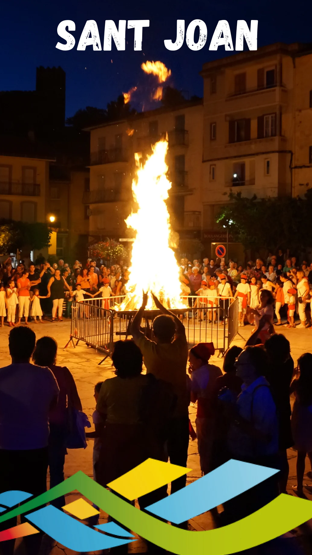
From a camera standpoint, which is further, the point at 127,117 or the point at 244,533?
the point at 127,117

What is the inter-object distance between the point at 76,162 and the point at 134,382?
169 feet

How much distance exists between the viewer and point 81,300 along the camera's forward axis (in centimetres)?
1314

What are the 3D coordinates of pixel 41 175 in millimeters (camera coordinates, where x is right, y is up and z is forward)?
(-9432, 8389, 45536)

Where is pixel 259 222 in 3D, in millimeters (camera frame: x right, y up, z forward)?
(5512, 2917, 29528)

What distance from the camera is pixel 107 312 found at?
11636 mm

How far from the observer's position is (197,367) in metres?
5.36

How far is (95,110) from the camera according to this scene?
59.8 metres

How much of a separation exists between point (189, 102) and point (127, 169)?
24.7 feet

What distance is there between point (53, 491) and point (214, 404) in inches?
63.6

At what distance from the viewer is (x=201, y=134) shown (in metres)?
37.8

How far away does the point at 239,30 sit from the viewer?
38.1 ft

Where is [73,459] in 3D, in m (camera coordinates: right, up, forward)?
(-0.94, -2.07, 6.32)

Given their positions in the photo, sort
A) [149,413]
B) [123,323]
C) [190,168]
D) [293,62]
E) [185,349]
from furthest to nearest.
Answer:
[190,168]
[293,62]
[123,323]
[185,349]
[149,413]

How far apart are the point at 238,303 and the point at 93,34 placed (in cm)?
666

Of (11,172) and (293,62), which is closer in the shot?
(293,62)

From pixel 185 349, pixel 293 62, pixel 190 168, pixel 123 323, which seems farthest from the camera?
pixel 190 168

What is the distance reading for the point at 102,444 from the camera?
4.01m

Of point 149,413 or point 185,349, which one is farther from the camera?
point 185,349

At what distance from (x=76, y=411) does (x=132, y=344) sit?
52.2 inches

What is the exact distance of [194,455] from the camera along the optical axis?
6.55 meters

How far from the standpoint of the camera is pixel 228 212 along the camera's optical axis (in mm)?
31502

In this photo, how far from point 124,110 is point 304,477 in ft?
133
